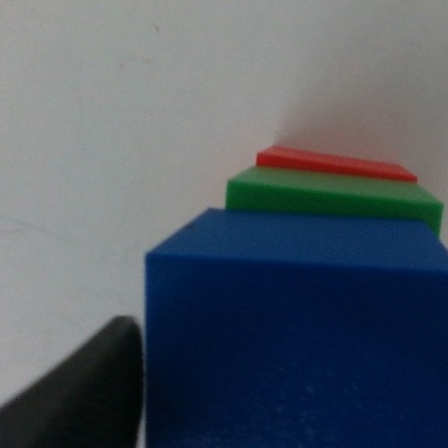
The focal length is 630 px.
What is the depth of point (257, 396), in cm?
10.6
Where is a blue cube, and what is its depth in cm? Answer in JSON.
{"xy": [304, 326], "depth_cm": 10.5}
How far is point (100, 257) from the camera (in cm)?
24.6
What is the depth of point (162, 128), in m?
0.240
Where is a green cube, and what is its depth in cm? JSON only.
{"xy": [266, 188], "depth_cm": 16.0}
